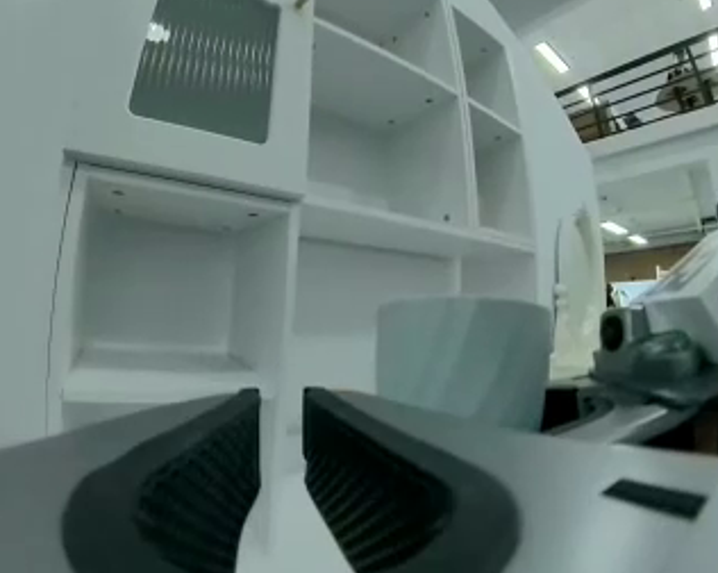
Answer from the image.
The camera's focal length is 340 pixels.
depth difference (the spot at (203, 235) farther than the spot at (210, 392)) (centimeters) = 17.3
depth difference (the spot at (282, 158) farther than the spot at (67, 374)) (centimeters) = 11.4
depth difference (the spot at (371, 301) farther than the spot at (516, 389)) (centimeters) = 70.3
